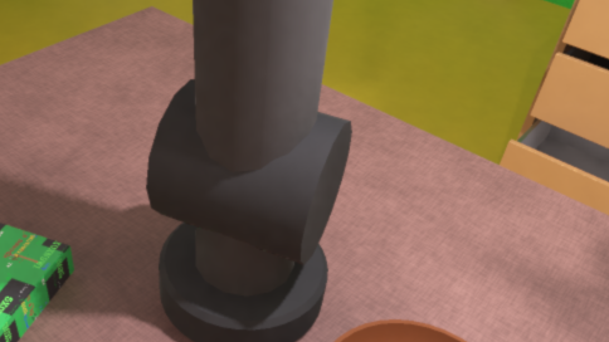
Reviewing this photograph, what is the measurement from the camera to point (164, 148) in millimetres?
364

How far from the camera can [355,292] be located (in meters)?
0.483

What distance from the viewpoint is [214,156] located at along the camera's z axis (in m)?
0.356

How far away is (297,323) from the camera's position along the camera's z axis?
0.421 m

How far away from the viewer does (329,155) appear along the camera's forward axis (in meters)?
0.353

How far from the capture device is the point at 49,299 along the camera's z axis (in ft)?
1.429

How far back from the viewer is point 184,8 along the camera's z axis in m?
2.737

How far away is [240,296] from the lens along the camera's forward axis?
420 mm

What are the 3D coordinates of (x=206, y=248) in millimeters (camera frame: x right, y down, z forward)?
(-63, 50, 406)

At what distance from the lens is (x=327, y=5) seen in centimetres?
31.1
